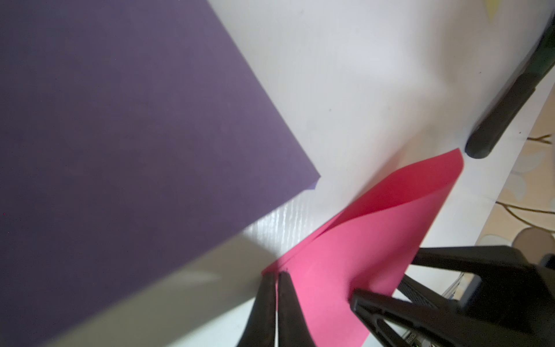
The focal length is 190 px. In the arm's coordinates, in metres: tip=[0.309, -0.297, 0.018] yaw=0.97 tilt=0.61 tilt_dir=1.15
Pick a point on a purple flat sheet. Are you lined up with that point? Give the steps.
Purple flat sheet: at (120, 120)
Spot straight below the gripper: (272, 276)
Error right in the picture ≈ -0.045 m
Error up in the picture ≈ 0.076 m
Picture right, in the arm's axes = (cos(yaw), sin(yaw)) = (cos(0.97), sin(0.97)) = (0.565, 0.825)
Picture up, in the arm's axes = (-sin(yaw), cos(yaw)) = (-0.825, 0.565)
Move = error right × picture right + error up × picture up = -0.045 × (0.565, 0.825) + 0.076 × (-0.825, 0.565) = (-0.088, 0.006) m
New position = tip + move = (0.309, -0.297) + (-0.088, 0.006) = (0.221, -0.291) m
Length of the move = √((-0.088)² + 0.006²) = 0.088 m
Lined up (within 0.02 m)? 0.088 ≥ 0.02, so no
